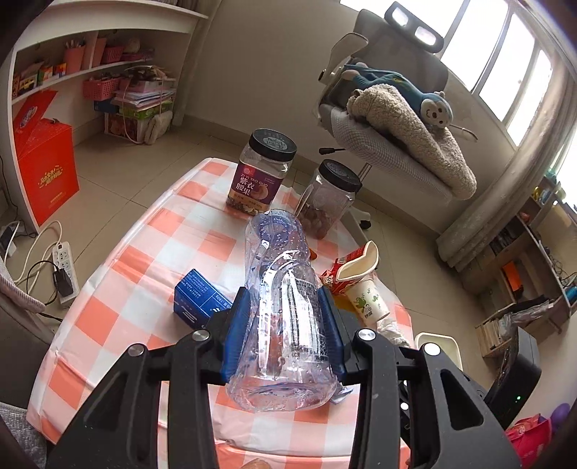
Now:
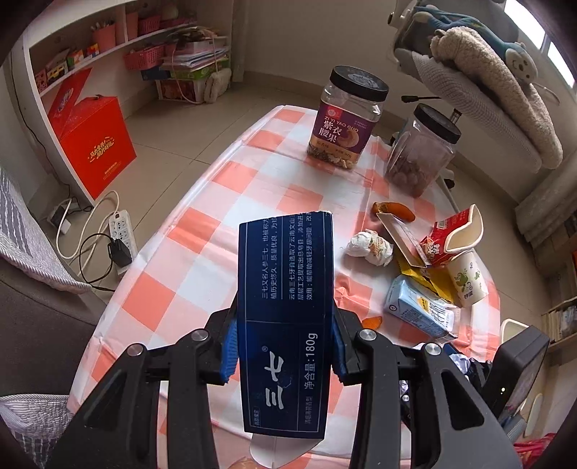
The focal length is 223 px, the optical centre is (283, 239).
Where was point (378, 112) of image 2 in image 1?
[285, 170]
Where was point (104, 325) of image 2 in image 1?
[59, 340]
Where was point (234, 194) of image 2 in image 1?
[165, 237]
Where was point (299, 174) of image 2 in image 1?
[218, 222]
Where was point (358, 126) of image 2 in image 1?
[268, 182]
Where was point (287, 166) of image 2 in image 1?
[209, 215]
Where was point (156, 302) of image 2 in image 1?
[103, 321]
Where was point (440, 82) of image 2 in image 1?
[348, 138]
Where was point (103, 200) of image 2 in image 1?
[47, 229]
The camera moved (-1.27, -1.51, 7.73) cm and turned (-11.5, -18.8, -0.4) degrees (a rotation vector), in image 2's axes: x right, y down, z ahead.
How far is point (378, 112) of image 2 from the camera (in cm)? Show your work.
Match in image 1: (285, 170)
Lens distortion: too large to triangulate
Estimated depth ≈ 27.6 cm
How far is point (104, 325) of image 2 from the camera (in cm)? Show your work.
Match in image 1: (59, 340)
Lens distortion: too large to triangulate
Estimated depth ≈ 19.6 cm
